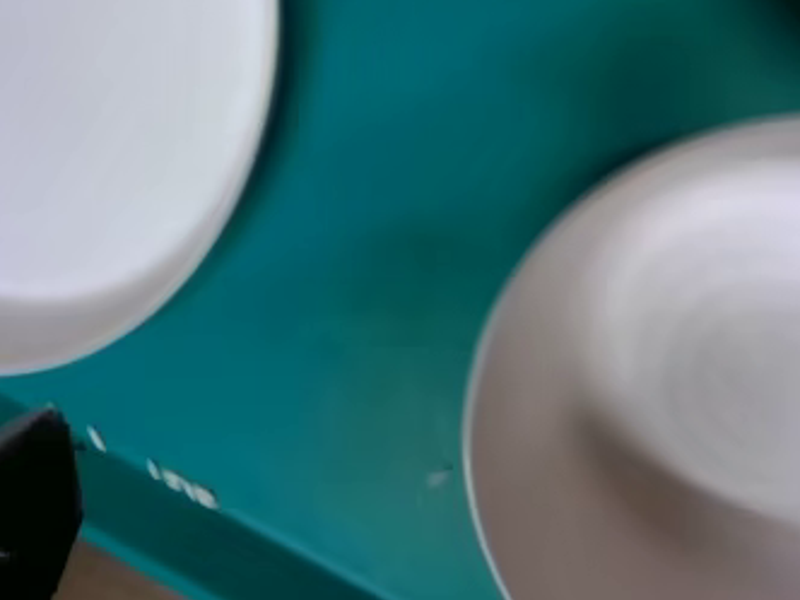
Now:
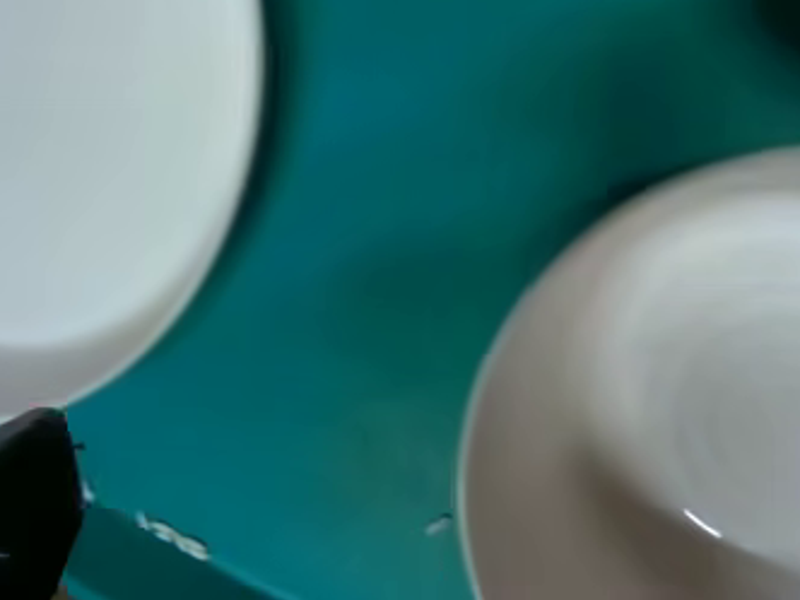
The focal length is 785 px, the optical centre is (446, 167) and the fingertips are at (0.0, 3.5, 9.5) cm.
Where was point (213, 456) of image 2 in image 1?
[222, 410]
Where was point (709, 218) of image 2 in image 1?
[703, 184]
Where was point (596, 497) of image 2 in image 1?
[594, 452]
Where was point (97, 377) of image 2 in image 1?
[106, 332]
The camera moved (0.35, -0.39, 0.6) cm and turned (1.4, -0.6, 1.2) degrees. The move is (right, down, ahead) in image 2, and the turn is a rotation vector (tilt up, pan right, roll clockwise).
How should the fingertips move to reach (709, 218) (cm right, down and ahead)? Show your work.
In image 1: (703, 184)
Lens distortion: small
Corrected for the turn = (703, 184) rotated by (-1.4, 0.6, -1.2) degrees = (713, 198)
Parallax in y = 198 - 218 = -20 px
Pixels from centre = 198 - 167 = 31 px
Depth = (focal length * move down - pixels from centre * move ahead) / parallax = (785 * (-0.39) - 31 * 0.6) / (-20) = (-306.15 - 18.6) / (-20) = -324.75 / (-20) = 16.2 cm
Right of the camera = (x - centre x) * depth / focal length = (709 - 446) * 16.2 / 785 = 5.4 cm
Down from the camera = (y - centre y) * depth / focal length = (218 - 167) * 16.2 / 785 = 1.1 cm
Offset = (right, down, depth) - fingertips = (5.4, 1.1, 16.2) - (0.0, 3.5, 9.5) = (5.4, -2.4, 6.7) cm
Between the fingers? no
